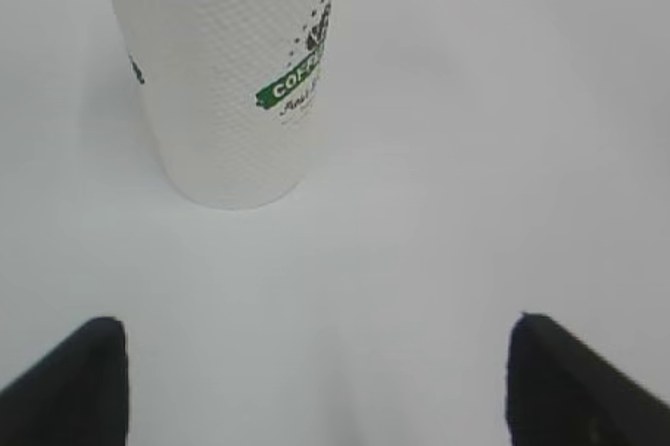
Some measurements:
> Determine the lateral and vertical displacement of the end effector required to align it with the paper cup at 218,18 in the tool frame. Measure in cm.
The planar move that aligns the end effector with the paper cup at 218,18 is 2.8cm to the left and 4.2cm up.
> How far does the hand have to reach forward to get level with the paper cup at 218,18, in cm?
The approach depth from the fingertips to the paper cup at 218,18 is about 10.8cm.
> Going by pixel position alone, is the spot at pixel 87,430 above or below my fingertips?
The spot at pixel 87,430 appears below the fingertips in the image.
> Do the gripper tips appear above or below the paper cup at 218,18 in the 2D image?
The gripper tips appear below the paper cup at 218,18 in the 2D image.
